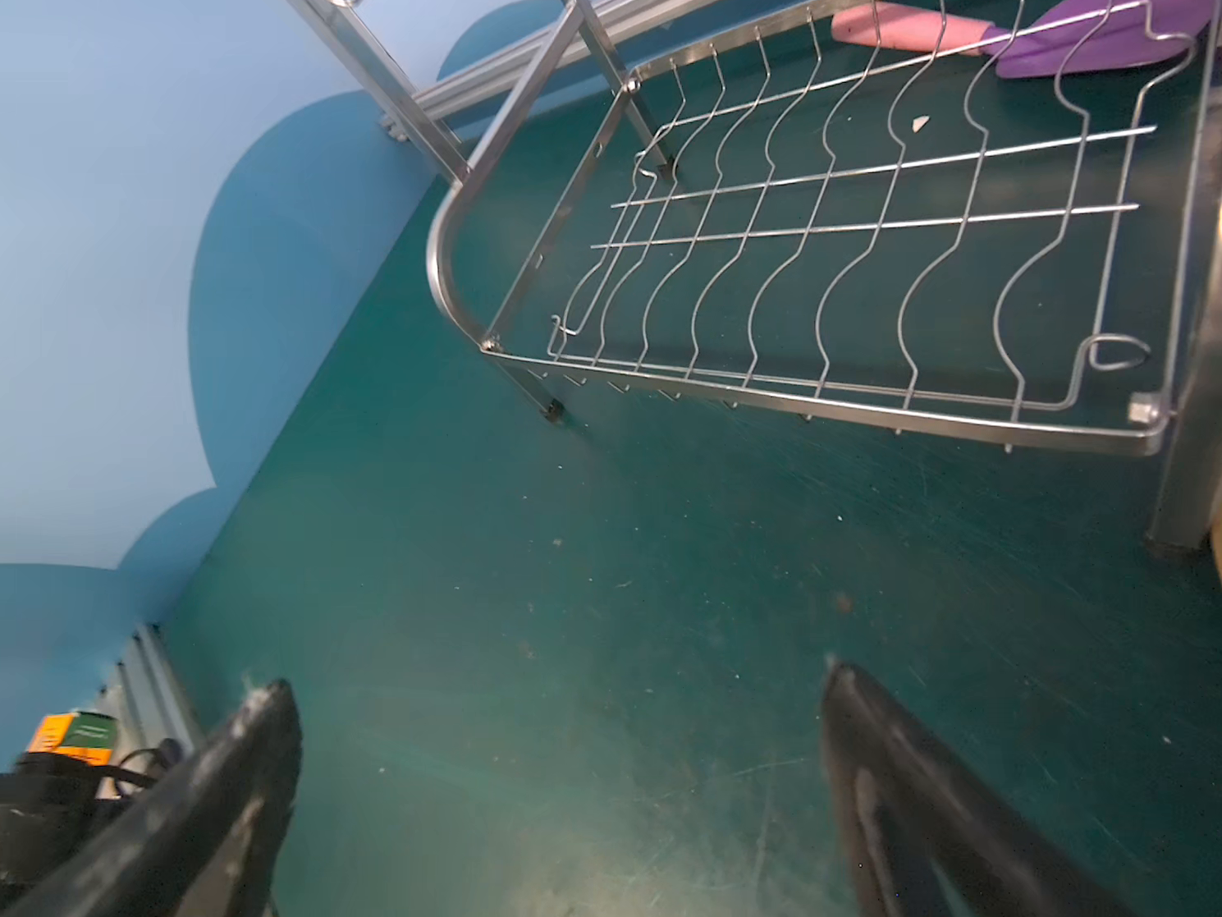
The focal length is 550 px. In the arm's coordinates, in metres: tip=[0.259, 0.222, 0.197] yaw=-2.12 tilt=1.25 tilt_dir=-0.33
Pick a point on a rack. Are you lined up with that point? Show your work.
Rack: at (899, 242)
Where the gripper would land if lowered vertically: (816, 813)
Offset right in the picture ≈ 0.123 m
Offset up in the picture ≈ 0.235 m
Picture right, in the arm's axes = (cos(yaw), sin(yaw)) = (cos(-2.12), sin(-2.12)) = (-0.522, -0.853)
Picture up, in the arm's axes = (-sin(yaw), cos(yaw)) = (0.853, -0.522)
Move = offset right * picture right + offset up * picture up = 0.123 * (-0.522, -0.853) + 0.235 * (0.853, -0.522) = (0.136, -0.228) m
New position = tip + move = (0.259, 0.222) + (0.136, -0.228) = (0.395, -0.006) m
Length of the move = sqrt(0.136^2 + (-0.228)^2) = 0.265 m
Lined up (within 0.02 m)? 0.265 >= 0.02, so no
